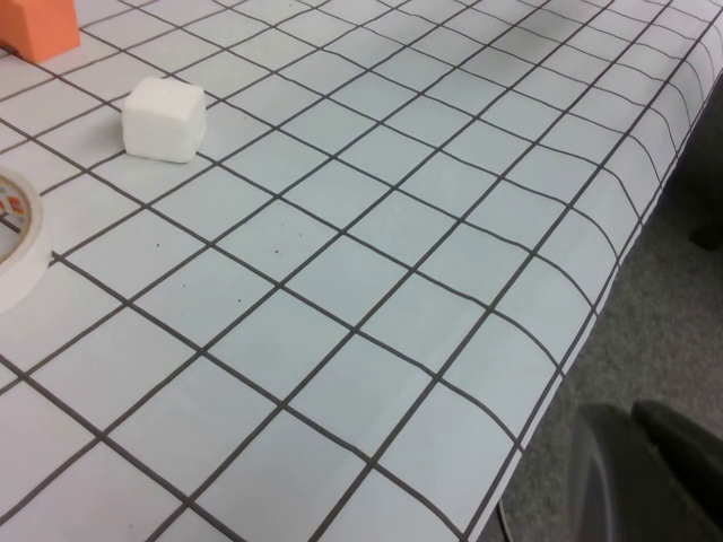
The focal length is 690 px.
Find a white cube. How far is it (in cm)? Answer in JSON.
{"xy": [164, 119], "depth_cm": 34.7}
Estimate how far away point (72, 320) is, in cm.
27.8
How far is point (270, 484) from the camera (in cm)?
23.5
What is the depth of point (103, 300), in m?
0.29
